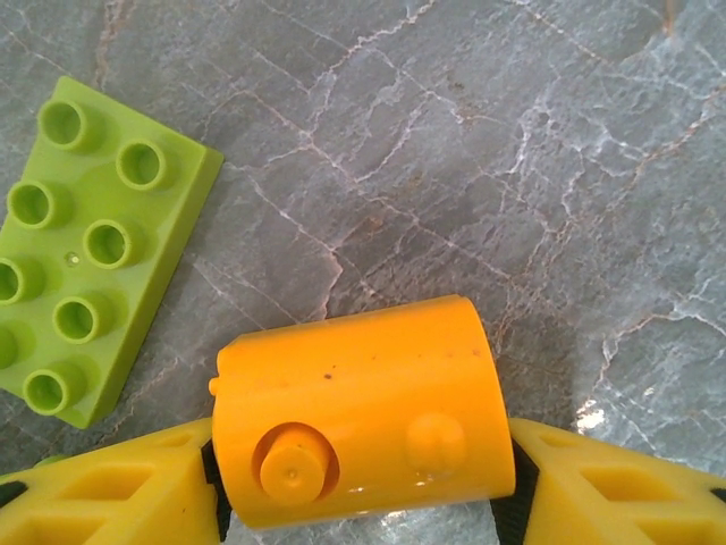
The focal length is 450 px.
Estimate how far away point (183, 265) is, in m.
0.095
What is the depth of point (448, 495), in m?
0.069
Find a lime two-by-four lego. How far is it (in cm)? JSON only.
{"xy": [96, 244], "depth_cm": 8.5}
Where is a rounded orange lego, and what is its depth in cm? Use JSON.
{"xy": [357, 420], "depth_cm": 6.5}
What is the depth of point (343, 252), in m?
0.092
